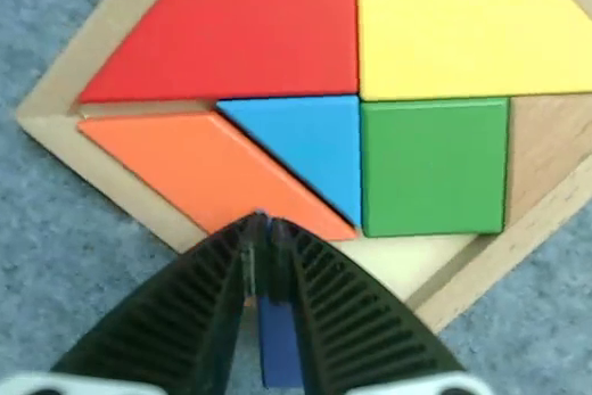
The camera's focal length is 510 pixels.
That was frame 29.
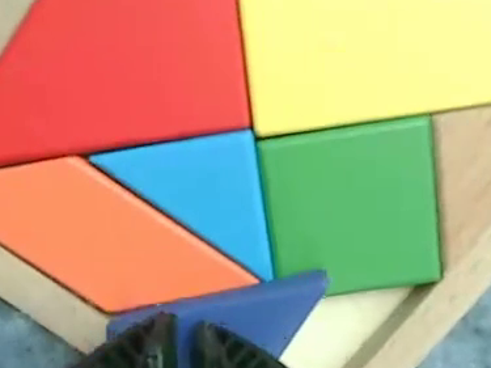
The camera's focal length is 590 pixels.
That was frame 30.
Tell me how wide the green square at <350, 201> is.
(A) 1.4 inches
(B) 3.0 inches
A
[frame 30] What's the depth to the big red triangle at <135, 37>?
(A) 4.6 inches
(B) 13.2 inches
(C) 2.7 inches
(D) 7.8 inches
A
